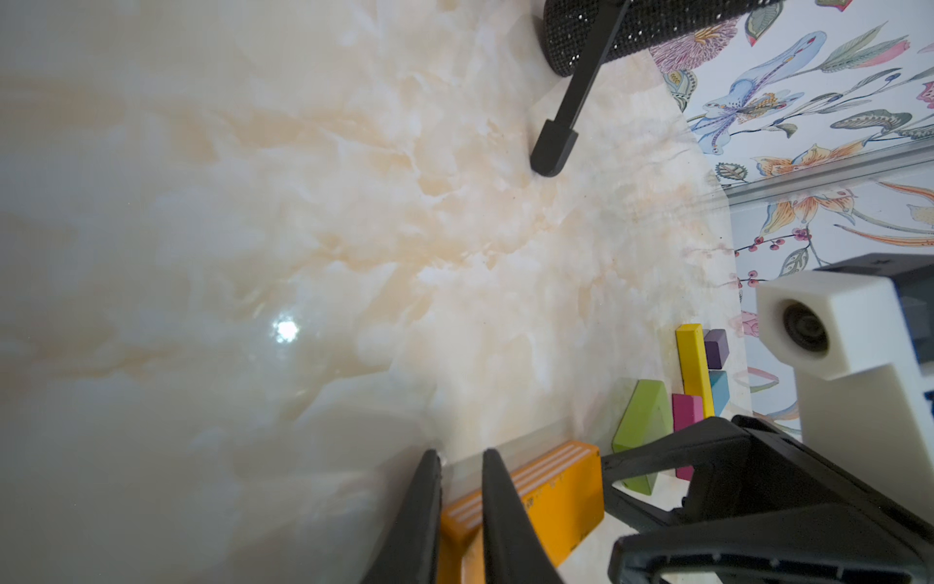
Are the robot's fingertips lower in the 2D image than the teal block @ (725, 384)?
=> Yes
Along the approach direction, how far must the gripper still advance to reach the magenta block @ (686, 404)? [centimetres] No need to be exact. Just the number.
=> 13
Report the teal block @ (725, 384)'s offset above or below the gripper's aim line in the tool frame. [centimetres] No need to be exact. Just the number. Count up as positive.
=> -16
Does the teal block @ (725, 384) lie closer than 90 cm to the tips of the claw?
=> Yes
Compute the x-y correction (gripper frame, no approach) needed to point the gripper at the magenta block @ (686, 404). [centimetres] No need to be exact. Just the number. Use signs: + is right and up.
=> (+18, -11)
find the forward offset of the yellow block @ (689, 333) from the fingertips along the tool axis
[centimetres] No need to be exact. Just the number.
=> 18
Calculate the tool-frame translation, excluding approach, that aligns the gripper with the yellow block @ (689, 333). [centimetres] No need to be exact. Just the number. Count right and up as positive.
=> (+20, -8)
